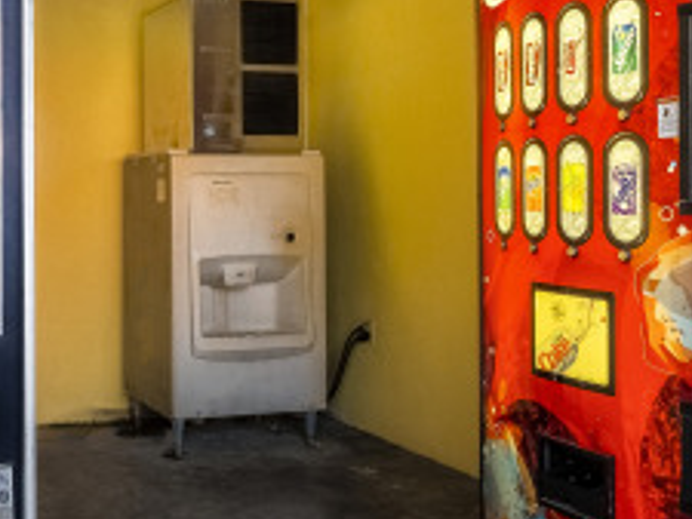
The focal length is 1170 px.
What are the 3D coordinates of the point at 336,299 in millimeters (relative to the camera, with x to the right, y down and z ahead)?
(-63, 217, 6339)

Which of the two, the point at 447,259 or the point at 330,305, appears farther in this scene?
the point at 330,305

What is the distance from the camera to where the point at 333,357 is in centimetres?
640

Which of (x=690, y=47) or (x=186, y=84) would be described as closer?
(x=690, y=47)

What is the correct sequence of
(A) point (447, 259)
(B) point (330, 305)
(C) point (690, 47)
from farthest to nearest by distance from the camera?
(B) point (330, 305) > (A) point (447, 259) > (C) point (690, 47)

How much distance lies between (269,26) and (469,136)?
127 centimetres

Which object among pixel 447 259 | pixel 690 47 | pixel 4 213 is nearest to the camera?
pixel 4 213

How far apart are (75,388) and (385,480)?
1.91m

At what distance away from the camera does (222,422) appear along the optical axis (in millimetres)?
6259

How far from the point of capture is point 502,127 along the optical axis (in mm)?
3528

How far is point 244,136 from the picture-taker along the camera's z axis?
18.7 feet

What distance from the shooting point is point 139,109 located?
630 centimetres

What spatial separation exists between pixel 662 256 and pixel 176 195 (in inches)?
118

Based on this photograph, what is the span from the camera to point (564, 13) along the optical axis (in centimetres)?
324

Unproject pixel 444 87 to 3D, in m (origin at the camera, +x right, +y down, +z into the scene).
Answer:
(0.41, -0.75, 5.34)

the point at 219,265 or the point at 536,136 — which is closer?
the point at 536,136

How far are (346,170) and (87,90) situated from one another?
1433 millimetres

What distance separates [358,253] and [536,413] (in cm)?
282

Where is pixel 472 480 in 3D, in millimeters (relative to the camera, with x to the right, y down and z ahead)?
(527, 958, 5170)

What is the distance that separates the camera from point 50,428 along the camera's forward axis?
6.04 metres

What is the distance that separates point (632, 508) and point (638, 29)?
45.9 inches

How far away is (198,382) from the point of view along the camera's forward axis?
18.2 feet

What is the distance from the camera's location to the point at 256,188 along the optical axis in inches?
223
